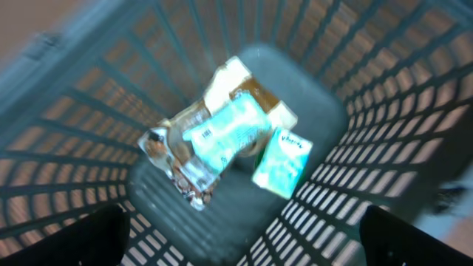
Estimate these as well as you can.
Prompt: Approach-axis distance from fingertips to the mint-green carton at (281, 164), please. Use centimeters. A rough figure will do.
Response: 18 centimeters.

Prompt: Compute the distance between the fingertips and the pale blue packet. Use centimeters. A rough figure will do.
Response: 28 centimeters.

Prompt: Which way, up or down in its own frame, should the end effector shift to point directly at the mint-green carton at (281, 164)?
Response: Down.

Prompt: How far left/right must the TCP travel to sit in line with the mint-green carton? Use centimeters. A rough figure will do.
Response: Right 6 centimeters.

